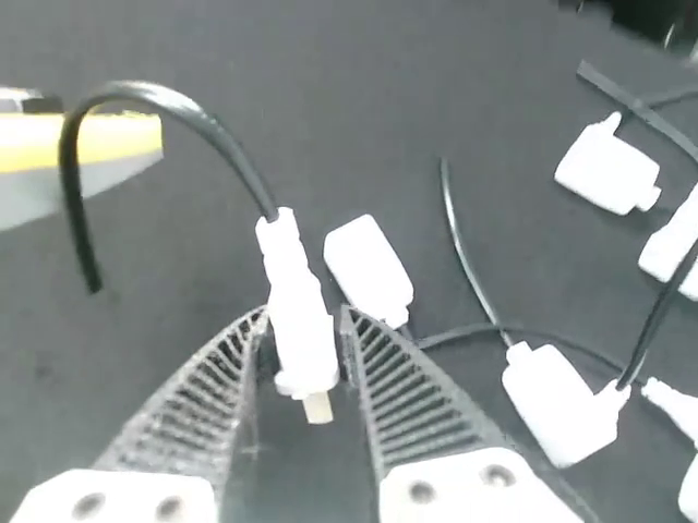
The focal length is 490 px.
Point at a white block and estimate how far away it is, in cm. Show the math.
Position in the image: (370, 271)
Edge pixels: (341, 226), (401, 326)
Apparent size = √((401 - 341)² + (326 - 226)²) = 117 px
Real size ≈ 6.0 cm
Depth = focal length × real size / apparent size = 490 × 6.0 / 117 = 25.1 cm
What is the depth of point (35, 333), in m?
0.238
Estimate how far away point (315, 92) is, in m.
0.305
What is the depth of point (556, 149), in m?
0.305
